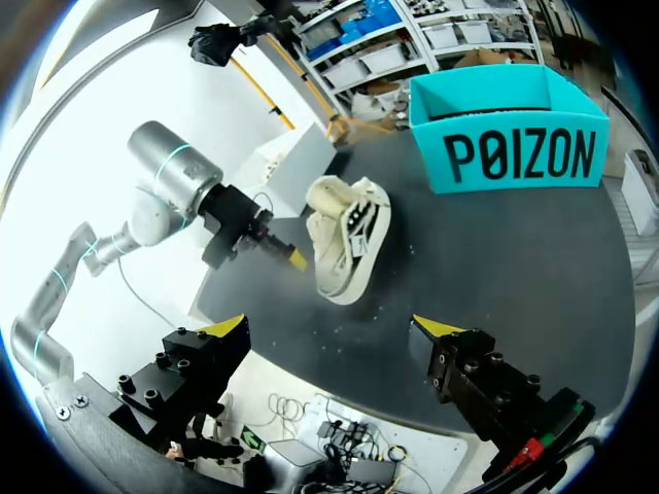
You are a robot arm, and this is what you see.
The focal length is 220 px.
camera range to pixel column 344, row 87 - 1946 mm
pixel column 373, row 113 depth from viewpoint - 2206 mm
pixel column 357, row 424 distance from lens - 696 mm
pixel column 373, row 113 to pixel column 239, row 254 dist - 2334 mm
pixel column 410, row 192 → pixel column 344, row 87 length - 2218 mm
pixel column 410, row 192 depth - 426 mm
